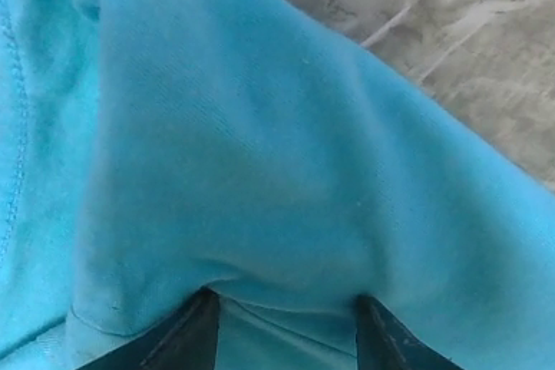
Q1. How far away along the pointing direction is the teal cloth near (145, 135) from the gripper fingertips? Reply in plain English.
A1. Counting only the direction the gripper points, the teal cloth near (145, 135) is ahead of the jaw tips by 0.6 cm.

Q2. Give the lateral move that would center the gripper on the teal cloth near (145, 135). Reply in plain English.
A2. Taken left-right from the claw, the teal cloth near (145, 135) is located 2.7 cm to the left.

